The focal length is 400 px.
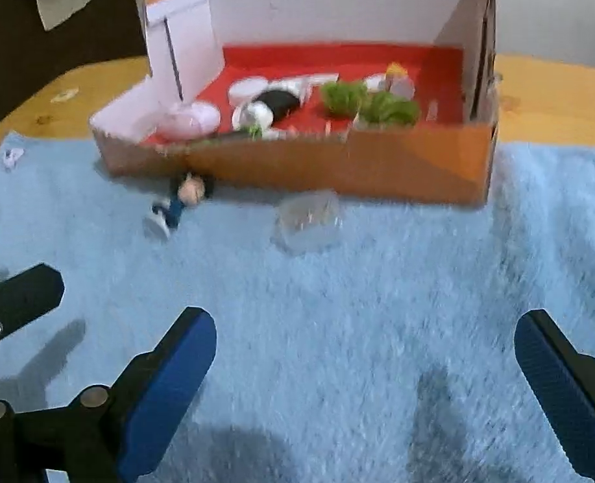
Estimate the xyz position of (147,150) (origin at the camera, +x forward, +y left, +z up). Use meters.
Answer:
(0.236, 0.096, 0.054)

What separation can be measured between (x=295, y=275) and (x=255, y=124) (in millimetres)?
127

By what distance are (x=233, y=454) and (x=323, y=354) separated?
2.24 inches

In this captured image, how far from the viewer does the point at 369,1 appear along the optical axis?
0.32 metres

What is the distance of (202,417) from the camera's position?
151 millimetres

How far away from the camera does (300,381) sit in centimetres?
15.8

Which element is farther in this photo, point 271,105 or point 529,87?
point 529,87

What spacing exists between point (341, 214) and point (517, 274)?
0.332ft

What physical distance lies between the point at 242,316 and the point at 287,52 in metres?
0.30

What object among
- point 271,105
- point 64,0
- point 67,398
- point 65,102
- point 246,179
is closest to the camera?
point 67,398

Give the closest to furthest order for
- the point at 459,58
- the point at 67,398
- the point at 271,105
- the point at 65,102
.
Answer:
the point at 67,398
the point at 271,105
the point at 459,58
the point at 65,102

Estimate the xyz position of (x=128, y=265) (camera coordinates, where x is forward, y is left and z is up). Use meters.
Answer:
(0.221, 0.100, -0.016)

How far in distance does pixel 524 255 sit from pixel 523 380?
0.217ft

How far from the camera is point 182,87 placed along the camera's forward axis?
358 millimetres

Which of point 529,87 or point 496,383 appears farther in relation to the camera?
point 529,87

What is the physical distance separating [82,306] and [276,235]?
0.12 metres

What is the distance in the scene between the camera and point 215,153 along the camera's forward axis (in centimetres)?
22.0

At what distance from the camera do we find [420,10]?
0.31m

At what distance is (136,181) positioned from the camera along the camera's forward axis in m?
0.28

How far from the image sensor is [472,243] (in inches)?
7.62

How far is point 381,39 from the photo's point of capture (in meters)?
0.34

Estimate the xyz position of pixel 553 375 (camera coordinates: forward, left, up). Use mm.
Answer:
(78, -59, -34)

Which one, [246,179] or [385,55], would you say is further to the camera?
[385,55]
